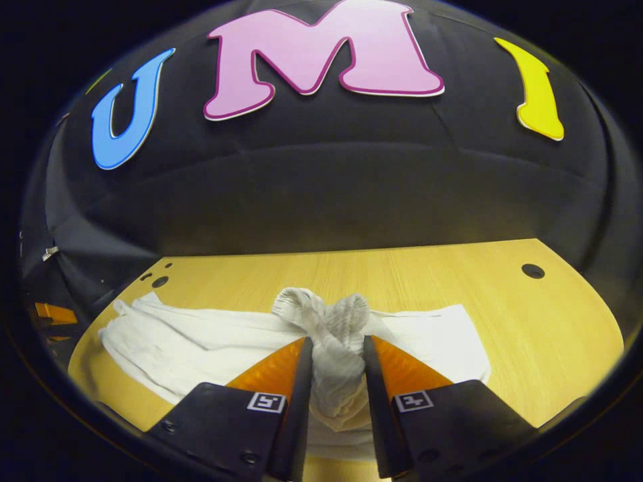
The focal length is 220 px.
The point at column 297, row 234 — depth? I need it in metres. ~0.425 metres
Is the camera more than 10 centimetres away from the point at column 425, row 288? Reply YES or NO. YES
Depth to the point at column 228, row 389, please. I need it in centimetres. ~6.3 centimetres
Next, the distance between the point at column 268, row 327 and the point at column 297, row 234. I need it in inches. ~8.8 inches
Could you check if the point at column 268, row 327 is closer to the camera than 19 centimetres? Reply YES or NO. NO
